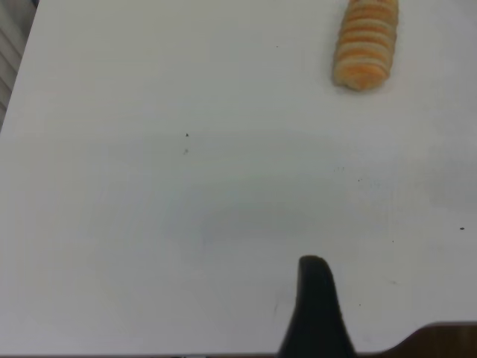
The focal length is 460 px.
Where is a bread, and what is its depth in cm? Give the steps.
Pixel: (365, 44)
Endpoints: (337, 39), (394, 48)
Apparent size = √((394 - 337)² + (48 - 39)²) = 58 px
True size ≈ 6.4 cm
Distance = focal length · true size / apparent size = 460 · 6.4 / 58 = 50.8 cm
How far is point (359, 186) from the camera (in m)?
0.47
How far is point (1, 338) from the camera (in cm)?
41.3
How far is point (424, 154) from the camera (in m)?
0.49
